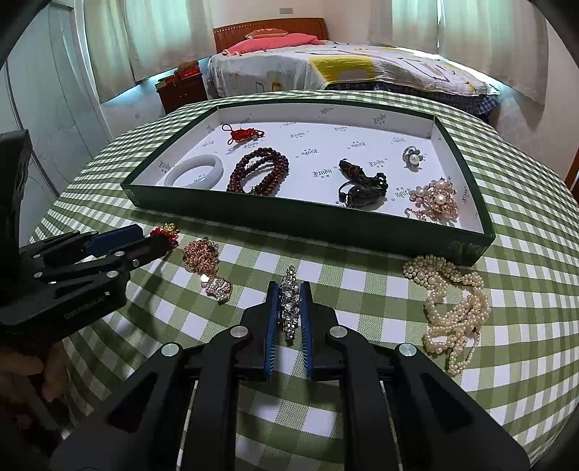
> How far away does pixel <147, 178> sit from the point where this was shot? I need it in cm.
21.7 centimetres.
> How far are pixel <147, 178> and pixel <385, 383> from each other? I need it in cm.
Around 28.0 centimetres.
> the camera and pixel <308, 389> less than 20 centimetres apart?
Yes.
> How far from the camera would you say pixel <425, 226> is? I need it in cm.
About 10.9 centimetres.
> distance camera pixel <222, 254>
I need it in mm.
It's 154 millimetres away.
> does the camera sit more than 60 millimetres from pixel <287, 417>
Yes.
